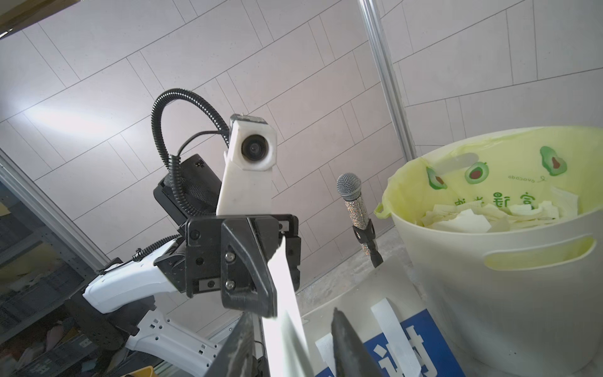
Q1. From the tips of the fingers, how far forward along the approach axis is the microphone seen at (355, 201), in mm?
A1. 334 millimetres

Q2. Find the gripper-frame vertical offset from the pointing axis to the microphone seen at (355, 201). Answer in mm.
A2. 114 millimetres down

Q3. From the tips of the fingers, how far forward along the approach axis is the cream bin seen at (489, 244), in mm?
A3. 130 millimetres

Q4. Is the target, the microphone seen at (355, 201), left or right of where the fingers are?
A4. right

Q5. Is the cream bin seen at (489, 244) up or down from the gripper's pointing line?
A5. down

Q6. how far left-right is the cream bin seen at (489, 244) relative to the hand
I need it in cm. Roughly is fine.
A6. 22 centimetres to the right

